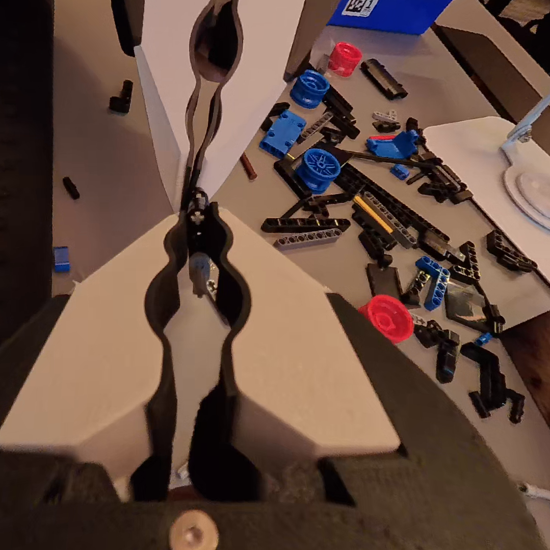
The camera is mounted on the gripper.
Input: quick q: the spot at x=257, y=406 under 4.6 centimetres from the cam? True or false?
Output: False.
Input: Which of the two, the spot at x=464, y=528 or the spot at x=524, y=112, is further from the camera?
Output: spot at x=524, y=112
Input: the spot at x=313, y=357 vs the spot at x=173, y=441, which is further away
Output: spot at x=173, y=441
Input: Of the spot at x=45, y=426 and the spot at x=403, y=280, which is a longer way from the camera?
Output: spot at x=403, y=280
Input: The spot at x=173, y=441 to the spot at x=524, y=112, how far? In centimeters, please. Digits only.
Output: 57.9
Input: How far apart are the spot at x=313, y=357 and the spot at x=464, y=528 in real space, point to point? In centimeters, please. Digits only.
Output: 3.2
